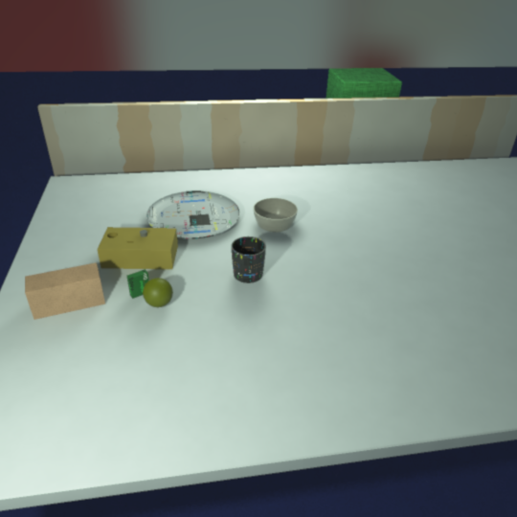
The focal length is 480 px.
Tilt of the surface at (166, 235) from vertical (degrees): 90 degrees
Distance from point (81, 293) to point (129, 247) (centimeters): 15.0 cm
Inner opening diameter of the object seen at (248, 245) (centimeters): 6.7 cm
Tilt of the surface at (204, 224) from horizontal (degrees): 0 degrees
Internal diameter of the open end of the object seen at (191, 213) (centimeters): 22.8 cm
